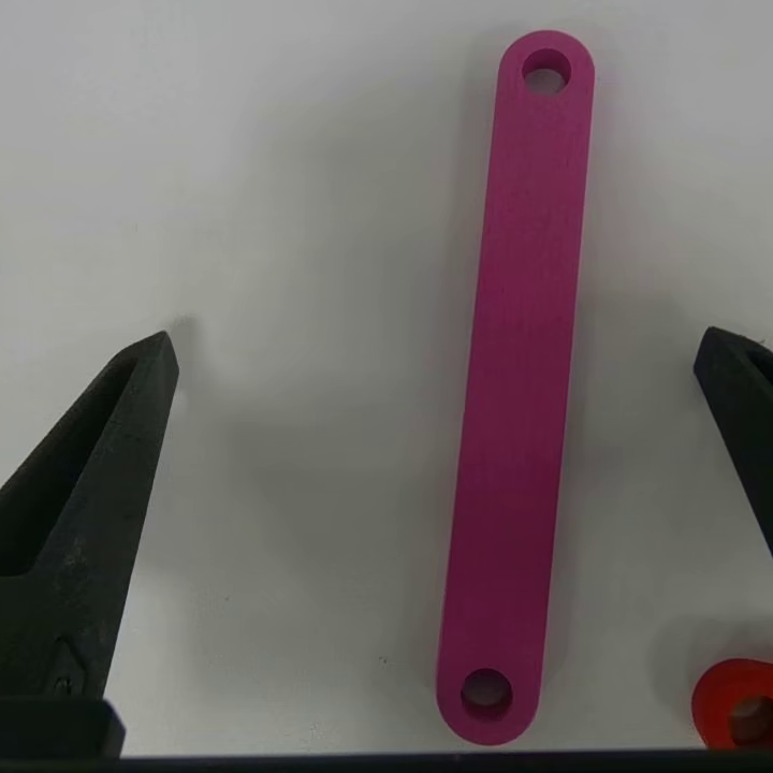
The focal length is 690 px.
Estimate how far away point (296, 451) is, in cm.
13.5
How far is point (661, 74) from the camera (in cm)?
13.8
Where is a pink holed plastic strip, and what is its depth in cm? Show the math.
Position in the image: (541, 125)
Edge pixels: (468, 382), (567, 392)
Size in the image = √((567 − 468)² + (392 − 382)²) = 100 px
Real size ≈ 1.8 cm
Depth = focal length × real size ÷ size in the image = 690 × 1.8 ÷ 100 = 12.4 cm
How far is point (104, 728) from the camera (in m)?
0.061
